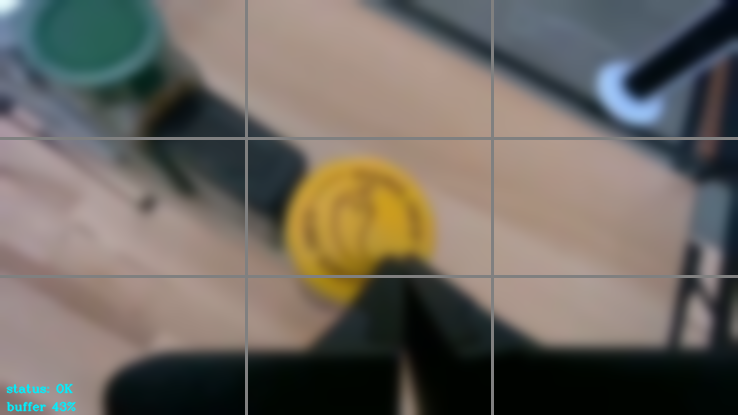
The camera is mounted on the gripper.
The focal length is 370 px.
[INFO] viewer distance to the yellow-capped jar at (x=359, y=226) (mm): 118
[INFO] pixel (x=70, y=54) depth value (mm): 123
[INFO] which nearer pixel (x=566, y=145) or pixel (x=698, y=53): pixel (x=566, y=145)
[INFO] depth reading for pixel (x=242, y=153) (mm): 149
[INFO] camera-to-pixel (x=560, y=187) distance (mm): 262
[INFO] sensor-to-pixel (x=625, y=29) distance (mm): 1661
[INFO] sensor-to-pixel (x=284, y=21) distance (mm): 268
